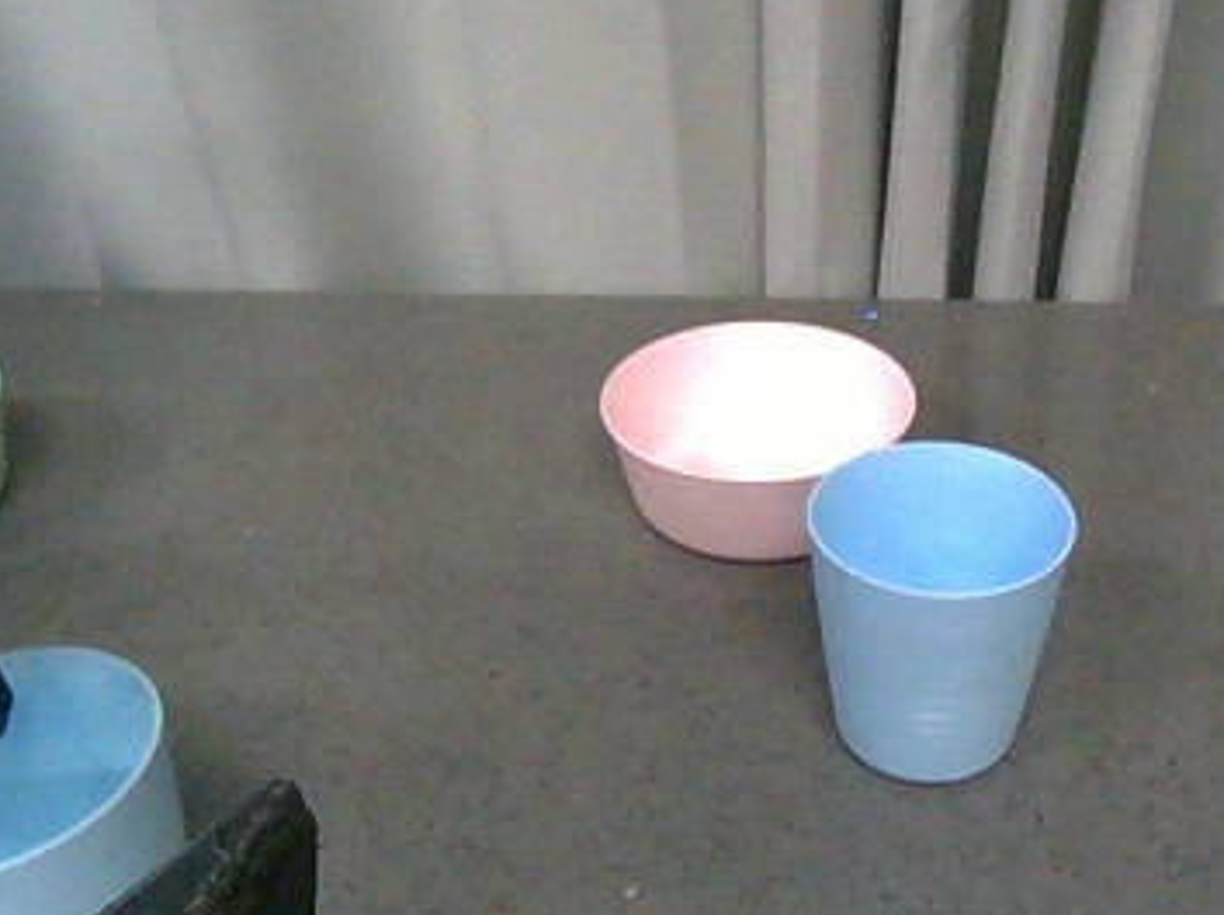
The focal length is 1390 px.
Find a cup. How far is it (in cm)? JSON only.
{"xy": [941, 538], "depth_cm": 43.6}
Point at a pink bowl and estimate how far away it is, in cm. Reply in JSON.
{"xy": [733, 417], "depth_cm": 57.7}
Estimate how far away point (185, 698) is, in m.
0.45
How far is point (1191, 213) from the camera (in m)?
0.68
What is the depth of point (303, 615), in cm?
48.9
